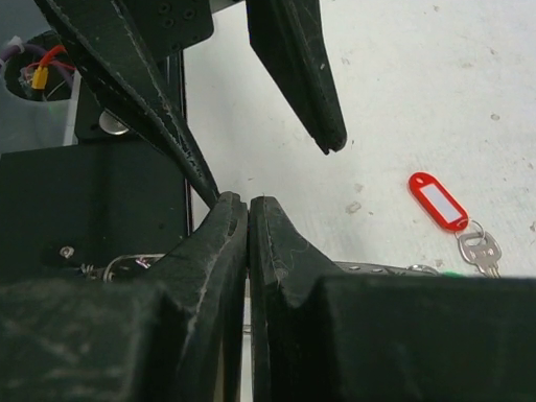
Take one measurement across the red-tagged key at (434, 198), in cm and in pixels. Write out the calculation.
Physical size ~ 4.8 cm
Edges: (413, 174), (462, 230)
Size in pixels = sqrt((462 - 413)**2 + (230 - 174)**2) = 74 px
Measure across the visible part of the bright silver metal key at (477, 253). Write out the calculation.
Physical size ~ 2.5 cm
Edges: (461, 253), (500, 253)
Size in pixels = 500 - 461 = 39 px
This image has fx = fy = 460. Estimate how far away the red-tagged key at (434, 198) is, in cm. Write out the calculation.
Depth = focal length * physical size / size in pixels = 460 * 4.8 / 74 = 29.8 cm
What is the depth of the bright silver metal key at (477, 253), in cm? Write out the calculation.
Depth = focal length * physical size / size in pixels = 460 * 2.5 / 39 = 29.5 cm
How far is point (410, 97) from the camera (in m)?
0.366
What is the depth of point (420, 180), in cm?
31.8
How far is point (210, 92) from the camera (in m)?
0.372
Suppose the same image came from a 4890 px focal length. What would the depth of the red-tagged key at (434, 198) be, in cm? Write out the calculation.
Depth = focal length * physical size / size in pixels = 4890 * 4.8 / 74 = 317.2 cm
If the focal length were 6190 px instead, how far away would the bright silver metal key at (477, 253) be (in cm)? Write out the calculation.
Depth = focal length * physical size / size in pixels = 6190 * 2.5 / 39 = 396.8 cm
